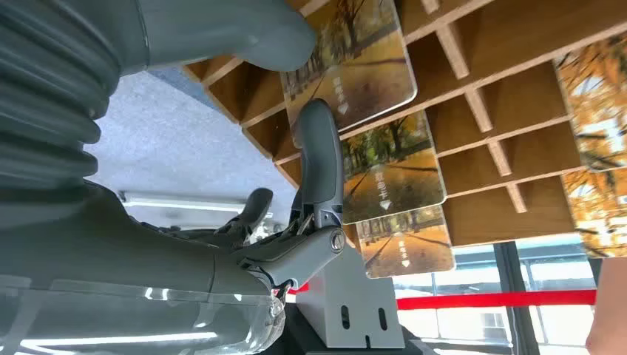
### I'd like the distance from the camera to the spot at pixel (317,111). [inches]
4.9 inches.

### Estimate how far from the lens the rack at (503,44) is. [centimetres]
11.6 centimetres.

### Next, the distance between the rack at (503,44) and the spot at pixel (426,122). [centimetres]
4.0 centimetres.

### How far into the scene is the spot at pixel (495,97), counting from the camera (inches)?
5.3 inches.

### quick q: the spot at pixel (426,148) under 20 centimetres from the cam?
Yes.

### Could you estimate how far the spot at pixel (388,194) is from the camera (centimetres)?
14.8 centimetres.

